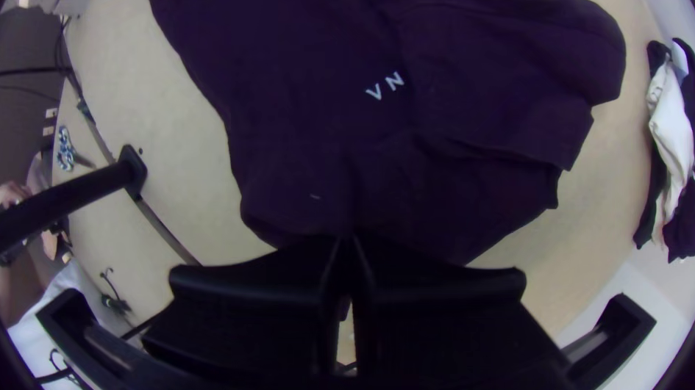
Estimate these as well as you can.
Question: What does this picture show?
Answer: A dark purple piece of clothing with small white letters lies on a pale table in front of a black gripper.

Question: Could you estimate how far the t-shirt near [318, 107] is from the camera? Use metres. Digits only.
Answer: 0.150

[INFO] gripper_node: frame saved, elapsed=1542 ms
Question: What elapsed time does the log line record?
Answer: The log line records an elapsed time of 1542 ms.

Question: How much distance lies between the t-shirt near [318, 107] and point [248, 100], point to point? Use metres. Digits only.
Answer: 0.050

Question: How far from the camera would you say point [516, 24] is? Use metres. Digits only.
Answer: 0.110

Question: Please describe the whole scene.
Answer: A wide-angle view looks down past black gripper jaws at a dark garment spread on a light-coloured table. More dark and white fabric is piled at the right edge. On the left are cables, a black bar and part of a person.

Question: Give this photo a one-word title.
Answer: Laundry

